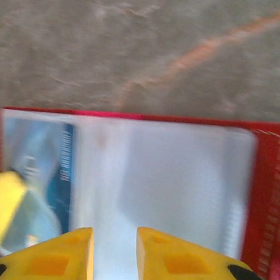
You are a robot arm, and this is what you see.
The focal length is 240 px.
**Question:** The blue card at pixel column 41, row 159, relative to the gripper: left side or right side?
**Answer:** Left, that's it.

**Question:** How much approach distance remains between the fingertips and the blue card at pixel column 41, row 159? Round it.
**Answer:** 2 in ahead.

